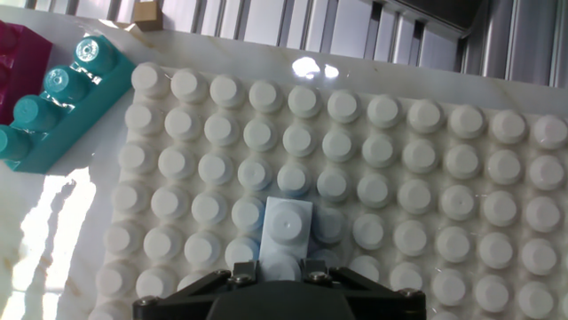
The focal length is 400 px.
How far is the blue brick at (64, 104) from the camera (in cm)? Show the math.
True size ≈ 12.2 cm
Opposite edges: (6, 163), (117, 51)
Size in the image = √((117 - 6)² + (163 - 51)²) = 158 px
Distance from the camera = focal length · true size / size in the image = 400 · 12.2 / 158 = 30.9 cm
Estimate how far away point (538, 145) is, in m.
0.308
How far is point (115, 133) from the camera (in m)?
0.354
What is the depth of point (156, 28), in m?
0.361
